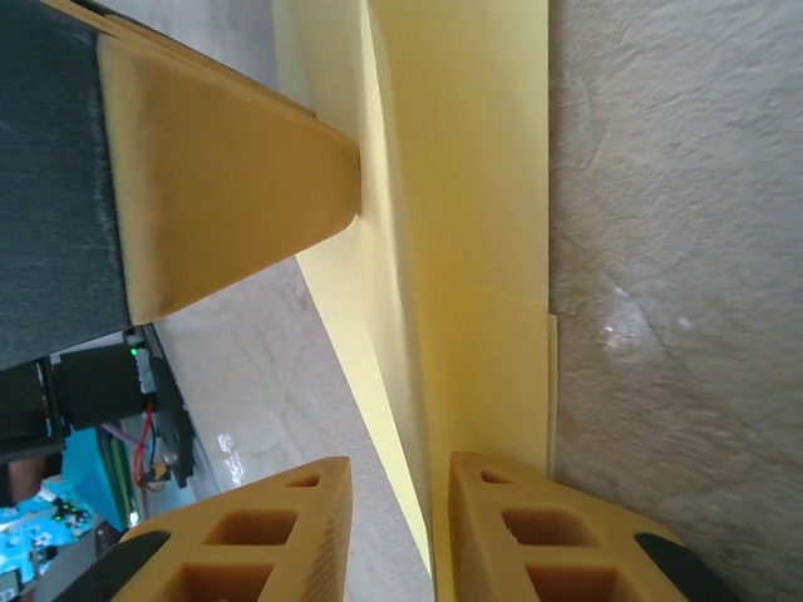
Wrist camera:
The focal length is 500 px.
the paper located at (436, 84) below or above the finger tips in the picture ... above
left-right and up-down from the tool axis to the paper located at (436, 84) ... right: 0.006m, up: 0.067m
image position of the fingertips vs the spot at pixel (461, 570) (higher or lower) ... higher
